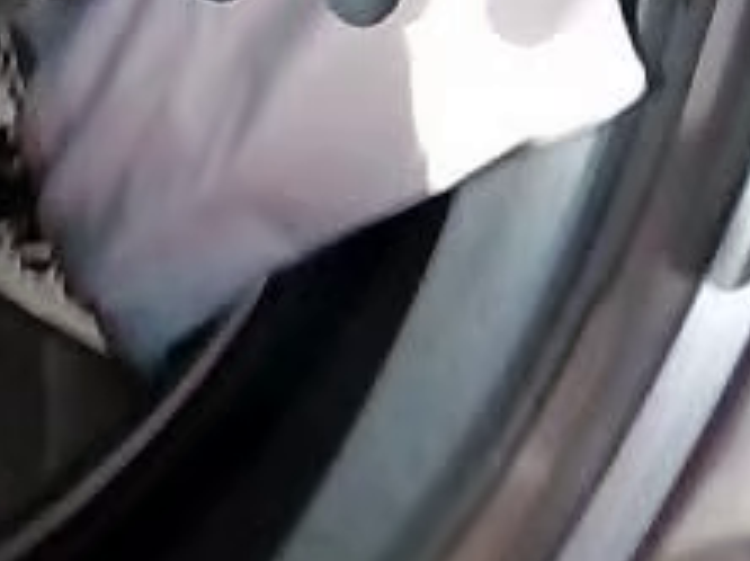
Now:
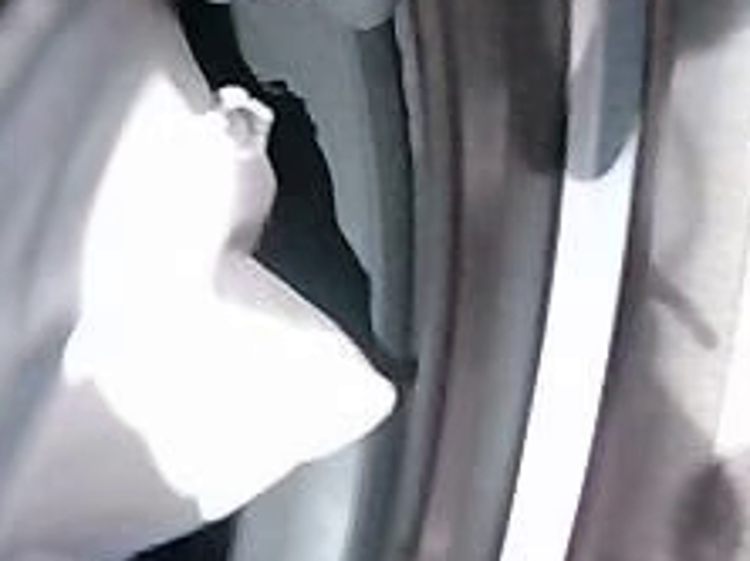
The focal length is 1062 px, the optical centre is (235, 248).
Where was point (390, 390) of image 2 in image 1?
[642, 78]
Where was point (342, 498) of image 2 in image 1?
[565, 193]
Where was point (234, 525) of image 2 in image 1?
[452, 203]
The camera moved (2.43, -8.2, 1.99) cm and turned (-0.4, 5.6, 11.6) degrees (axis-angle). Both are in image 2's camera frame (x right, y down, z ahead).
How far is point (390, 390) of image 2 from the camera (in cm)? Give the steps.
Same point in image 1: (642, 78)
Lens distortion: small
With the camera's turn undone = (642, 78) rotated by (0.4, -5.6, -11.6) degrees = (487, 10)
Disparity in y = 10 - 390 = -380 px
Pixels from centre = 10 - 248 = -238 px
Depth = (focal length × move down - pixels from centre × move ahead) / disparity = (1062 × (-8.2) - (-238) × 1.99) / (-380) = (-8708.4 - (-473.62)) / (-380) = -8234.78 / (-380) = 21.7 cm
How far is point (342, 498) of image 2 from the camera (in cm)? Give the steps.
Same point in image 1: (565, 193)
Lens distortion: small
With the camera's turn undone = (565, 193) rotated by (0.4, -5.6, -11.6) degrees = (437, 134)
Disparity in y = 134 - 498 = -364 px
Pixels from centre = 134 - 248 = -114 px
Depth = (focal length × move down - pixels from centre × move ahead) / disparity = (1062 × (-8.2) - (-114) × 1.99) / (-364) = (-8708.4 - (-226.86)) / (-364) = -8481.54 / (-364) = 23.3 cm
